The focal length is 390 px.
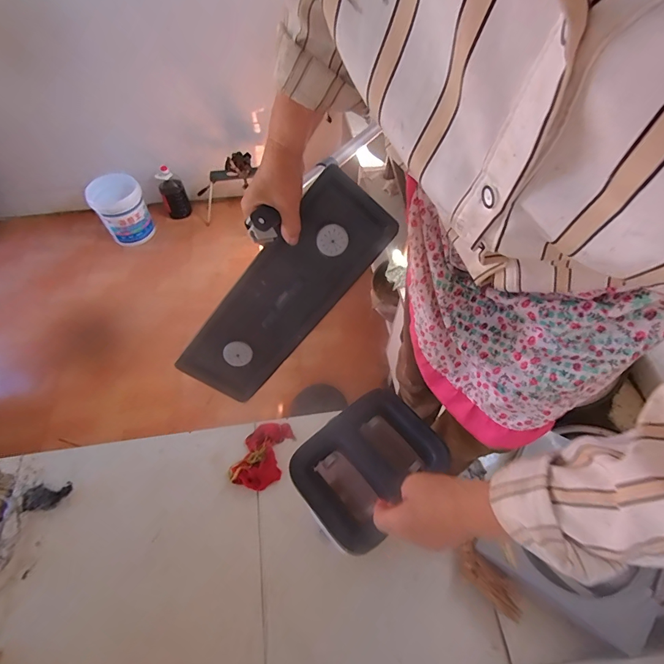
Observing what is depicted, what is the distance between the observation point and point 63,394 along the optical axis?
71.89 inches

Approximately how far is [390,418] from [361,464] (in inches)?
3.82

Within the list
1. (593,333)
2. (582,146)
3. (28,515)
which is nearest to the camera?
(582,146)

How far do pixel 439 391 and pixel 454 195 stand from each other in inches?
17.90

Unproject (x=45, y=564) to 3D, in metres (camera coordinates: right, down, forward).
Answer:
(-0.633, 0.514, 0.862)

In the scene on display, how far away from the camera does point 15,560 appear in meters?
0.871

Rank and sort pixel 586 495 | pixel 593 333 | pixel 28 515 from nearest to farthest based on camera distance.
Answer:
pixel 586 495 < pixel 593 333 < pixel 28 515

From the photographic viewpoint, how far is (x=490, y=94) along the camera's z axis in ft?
0.533

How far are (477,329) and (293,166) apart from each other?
1.029ft

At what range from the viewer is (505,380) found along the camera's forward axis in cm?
49.6

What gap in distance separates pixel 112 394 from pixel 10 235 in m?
1.169

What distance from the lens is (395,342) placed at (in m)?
1.468

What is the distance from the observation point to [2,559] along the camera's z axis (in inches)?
34.41

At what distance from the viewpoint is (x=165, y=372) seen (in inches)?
75.28

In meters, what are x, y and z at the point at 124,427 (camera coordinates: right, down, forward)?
(-0.945, 0.437, 1.776)

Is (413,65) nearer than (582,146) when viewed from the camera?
No

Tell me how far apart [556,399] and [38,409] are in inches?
81.75

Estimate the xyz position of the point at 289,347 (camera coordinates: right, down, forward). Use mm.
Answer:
(-59, 21, 542)

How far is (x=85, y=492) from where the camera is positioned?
3.092ft

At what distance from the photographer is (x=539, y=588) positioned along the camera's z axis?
2.634 feet

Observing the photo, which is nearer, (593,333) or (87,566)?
(593,333)

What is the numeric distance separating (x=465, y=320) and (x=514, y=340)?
67 mm

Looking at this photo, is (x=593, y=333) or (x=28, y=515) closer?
(x=593, y=333)
